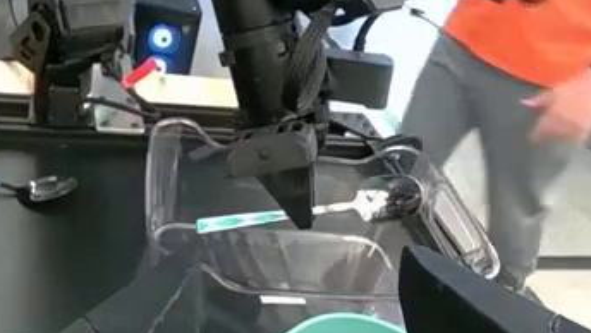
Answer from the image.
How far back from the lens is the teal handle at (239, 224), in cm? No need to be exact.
53 centimetres

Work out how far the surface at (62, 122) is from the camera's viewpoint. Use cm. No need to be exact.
55 centimetres

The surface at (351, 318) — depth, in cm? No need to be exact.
31 centimetres

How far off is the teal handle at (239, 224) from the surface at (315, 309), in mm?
113 millimetres

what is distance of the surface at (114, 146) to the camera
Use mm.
579 millimetres

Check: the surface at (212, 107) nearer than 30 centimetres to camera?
nope

